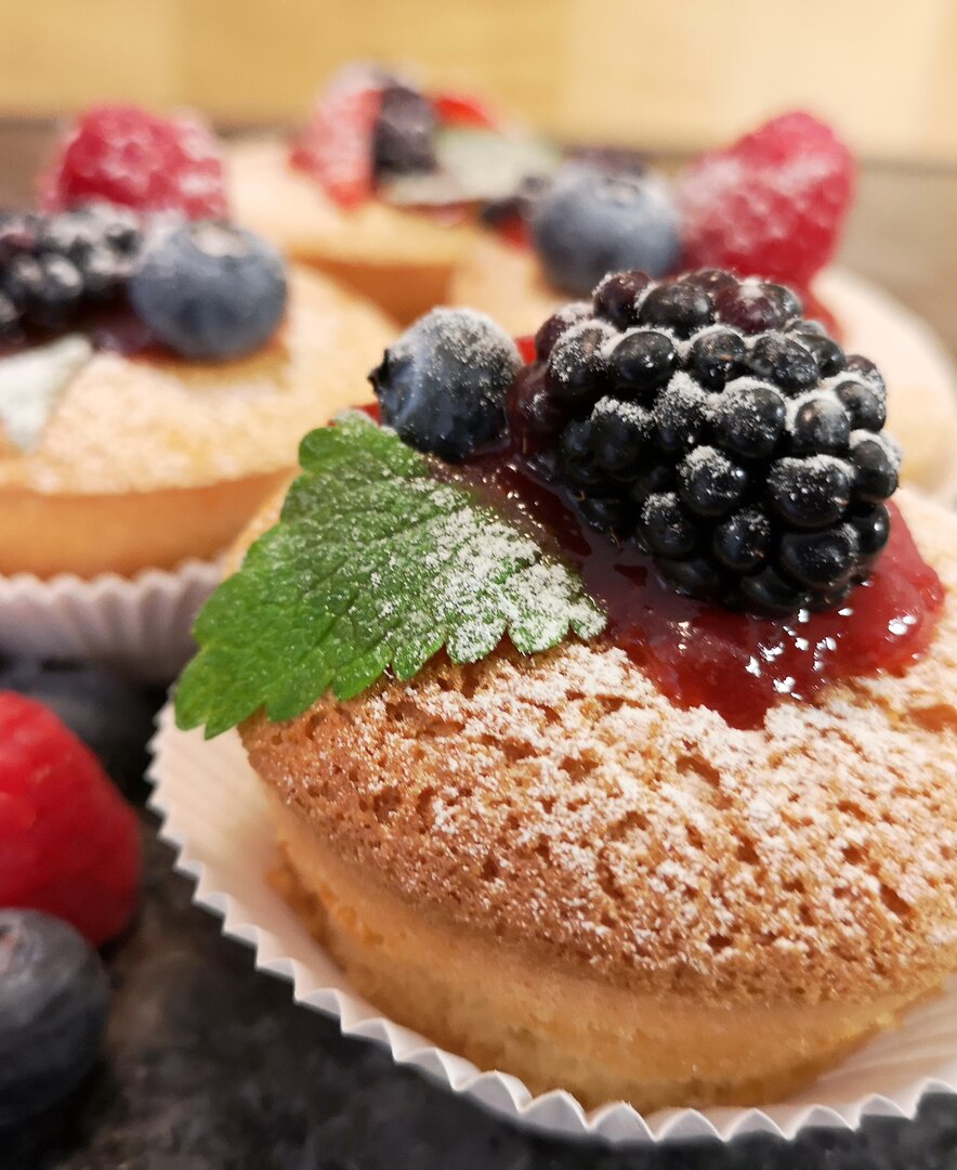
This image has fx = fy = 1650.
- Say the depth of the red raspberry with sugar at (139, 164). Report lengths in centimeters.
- 17 cm.
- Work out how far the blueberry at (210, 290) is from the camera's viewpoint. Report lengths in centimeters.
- 15 cm.
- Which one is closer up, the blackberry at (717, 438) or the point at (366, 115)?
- The blackberry at (717, 438).
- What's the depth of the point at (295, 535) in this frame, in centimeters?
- 13 cm.
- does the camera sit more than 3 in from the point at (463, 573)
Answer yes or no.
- Yes.
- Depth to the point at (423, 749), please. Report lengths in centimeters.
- 12 cm.
